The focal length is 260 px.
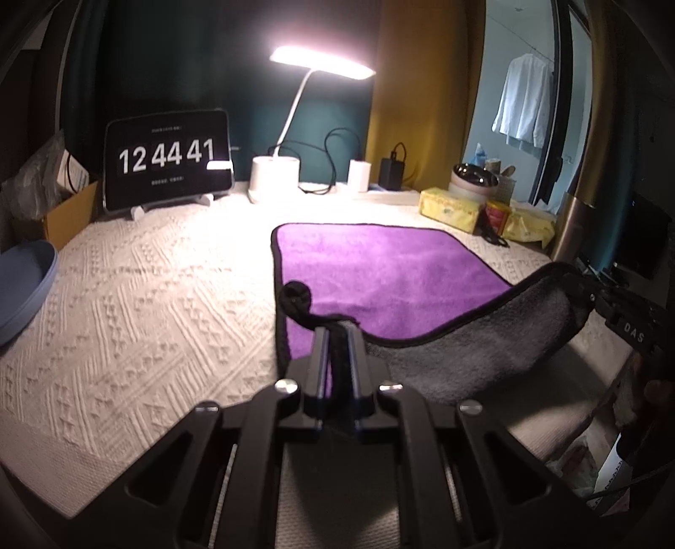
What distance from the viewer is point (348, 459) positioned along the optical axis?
0.12 m

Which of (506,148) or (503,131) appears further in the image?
(506,148)

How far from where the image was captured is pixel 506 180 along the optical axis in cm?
52.8

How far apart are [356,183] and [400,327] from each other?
35.1 cm

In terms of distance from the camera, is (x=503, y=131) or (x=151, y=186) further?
(x=503, y=131)

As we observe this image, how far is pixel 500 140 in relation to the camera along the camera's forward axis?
186.1 centimetres

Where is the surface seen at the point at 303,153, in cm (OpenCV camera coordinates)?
(-6.6, -24.8, 49.2)

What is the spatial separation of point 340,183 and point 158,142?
38.0cm

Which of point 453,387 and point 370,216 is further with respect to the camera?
point 370,216

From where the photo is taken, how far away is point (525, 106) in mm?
1182

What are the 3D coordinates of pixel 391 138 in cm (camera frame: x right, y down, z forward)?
(12.7, -30.9, 52.5)

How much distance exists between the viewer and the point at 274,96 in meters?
0.41

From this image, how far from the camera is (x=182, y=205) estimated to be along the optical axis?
1.283 ft

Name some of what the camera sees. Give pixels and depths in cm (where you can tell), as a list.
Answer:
- cream knitted cloth (148, 304): 18.9 cm
- purple towel (388, 270): 28.8 cm
- clock tablet (169, 163): 35.5 cm
- lit desk lamp (276, 182): 44.7 cm
- blue bowl (21, 287)

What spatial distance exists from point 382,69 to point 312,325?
556mm

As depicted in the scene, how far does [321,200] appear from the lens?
1.553ft

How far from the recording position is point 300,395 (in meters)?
0.08

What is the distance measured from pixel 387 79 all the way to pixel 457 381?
0.57 m
